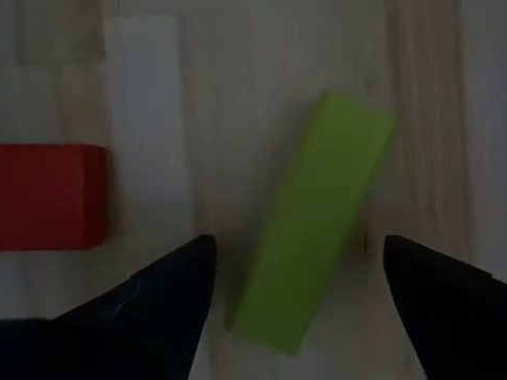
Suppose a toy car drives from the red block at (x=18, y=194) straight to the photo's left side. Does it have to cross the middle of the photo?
no
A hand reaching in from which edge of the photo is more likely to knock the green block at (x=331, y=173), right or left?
right
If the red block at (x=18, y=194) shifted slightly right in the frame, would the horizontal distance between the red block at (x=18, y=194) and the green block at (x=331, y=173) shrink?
yes
